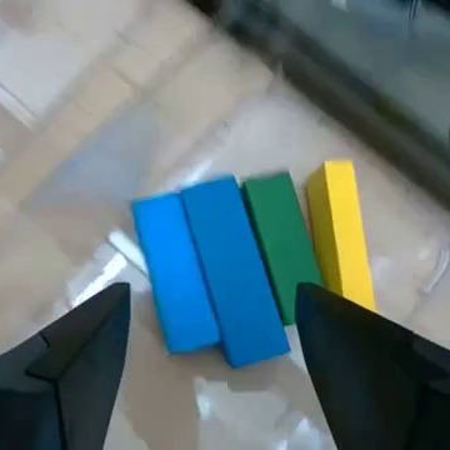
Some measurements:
After swapping the positions of the yellow block at (331, 191) and the blue block at (243, 300) in an editor, which side of the blue block at (243, 300) is the yellow block at (331, 191) on, left or right?
Left
If the wrist camera were rolled a full turn about its viewing axis before the shot, which side of the yellow block at (331, 191) would the blue block at (243, 300) appear on, right or left?
Left
With y measured downward from the top of the image, whose center has the lower y number, the blue block at (243, 300) or the yellow block at (331, 191)?
The yellow block
